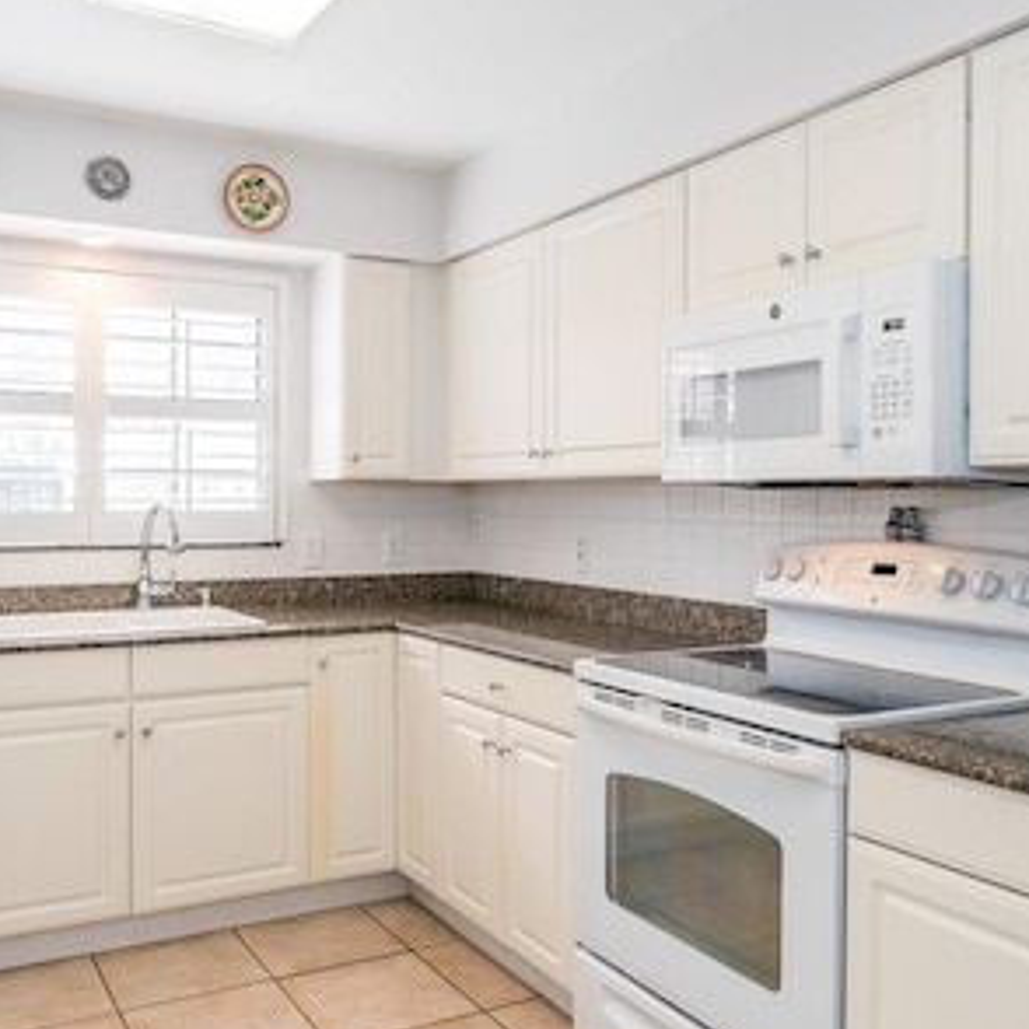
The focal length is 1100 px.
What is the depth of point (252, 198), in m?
3.488
